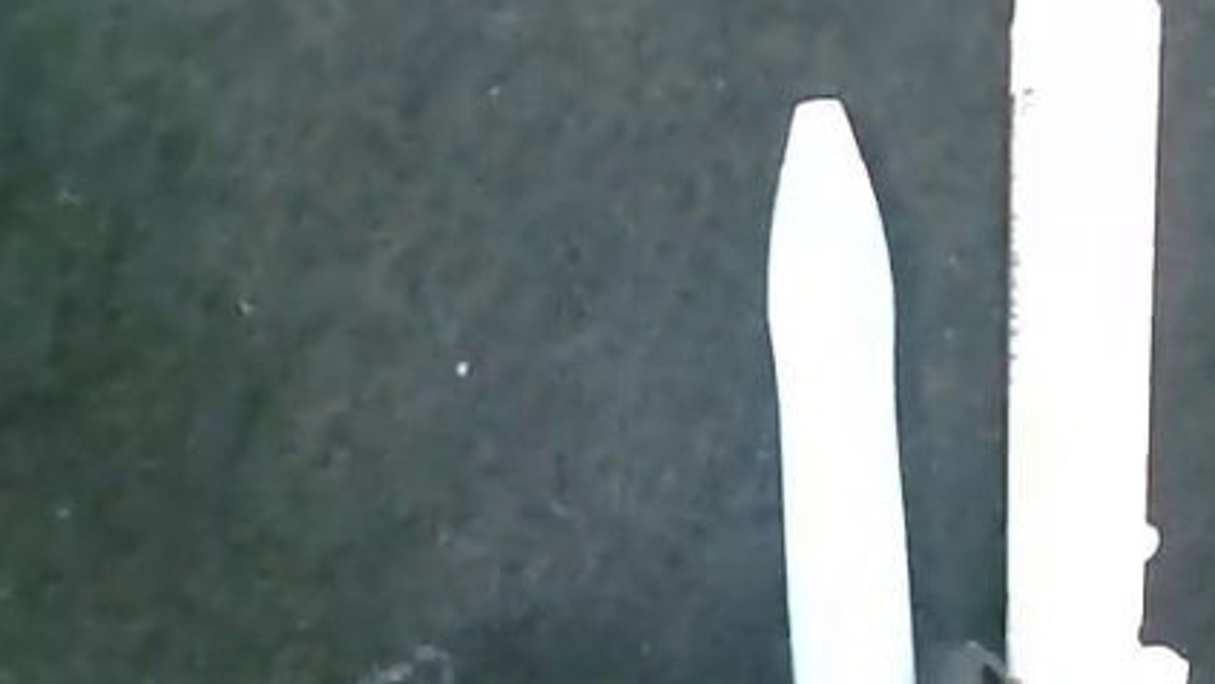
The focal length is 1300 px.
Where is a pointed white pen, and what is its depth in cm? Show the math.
Pixel: (831, 265)
Edge pixels: (795, 671), (915, 664)
Size in the image = √((915 - 795)² + (671 - 664)²) = 120 px
Physical size ≈ 1.2 cm
Distance = focal length · physical size / size in the image = 1300 · 1.2 / 120 = 13.0 cm
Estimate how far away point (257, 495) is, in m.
0.128
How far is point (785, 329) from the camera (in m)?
0.128
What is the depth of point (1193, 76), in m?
0.128
